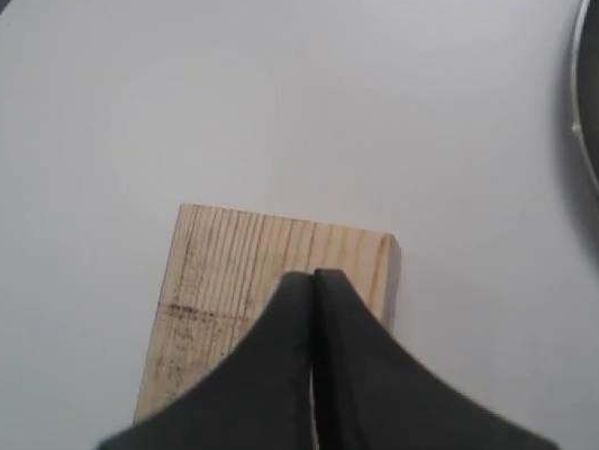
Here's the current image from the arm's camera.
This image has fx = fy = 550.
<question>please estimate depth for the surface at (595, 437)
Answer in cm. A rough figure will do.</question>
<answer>24 centimetres from the camera.</answer>
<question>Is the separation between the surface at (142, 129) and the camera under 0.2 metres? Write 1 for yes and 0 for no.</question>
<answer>0</answer>
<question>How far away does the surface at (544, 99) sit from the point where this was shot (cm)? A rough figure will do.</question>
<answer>Approximately 26 centimetres.</answer>
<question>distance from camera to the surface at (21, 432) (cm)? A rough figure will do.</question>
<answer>It's roughly 30 centimetres from the lens.</answer>
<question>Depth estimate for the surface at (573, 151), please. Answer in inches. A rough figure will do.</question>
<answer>Approximately 10 inches.</answer>
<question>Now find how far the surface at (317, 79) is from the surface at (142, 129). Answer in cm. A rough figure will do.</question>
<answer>They're about 10 centimetres apart.</answer>
